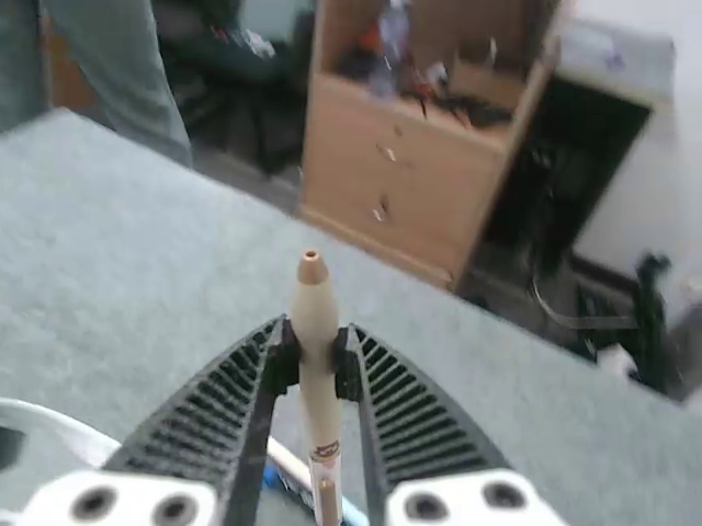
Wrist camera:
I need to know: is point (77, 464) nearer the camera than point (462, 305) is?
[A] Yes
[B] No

A

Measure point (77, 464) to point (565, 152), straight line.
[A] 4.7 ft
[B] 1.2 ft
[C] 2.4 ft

A

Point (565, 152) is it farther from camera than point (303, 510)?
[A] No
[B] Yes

B

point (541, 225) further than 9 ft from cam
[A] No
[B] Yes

A

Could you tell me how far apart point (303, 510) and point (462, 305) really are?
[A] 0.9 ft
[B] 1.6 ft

A

